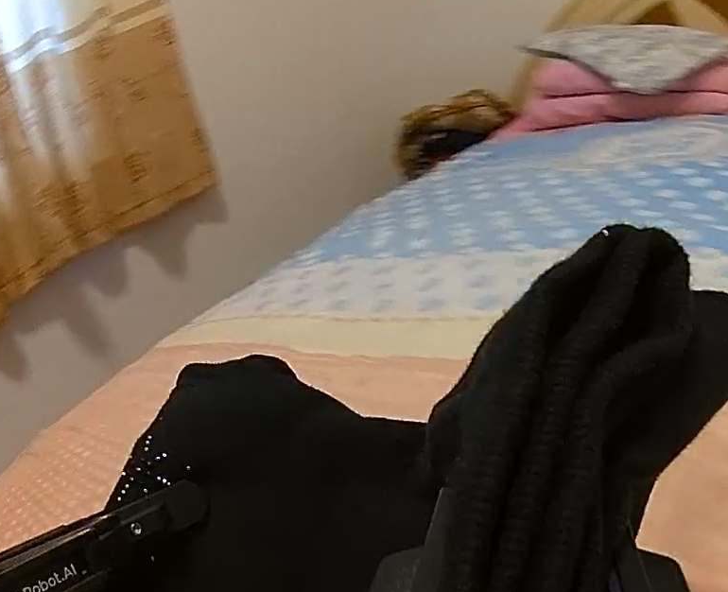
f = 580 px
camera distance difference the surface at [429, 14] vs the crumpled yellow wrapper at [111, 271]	not in the image
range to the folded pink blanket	1.2 m
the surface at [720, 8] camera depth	1.3 m
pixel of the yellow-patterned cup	no yellow-patterned cup in this image
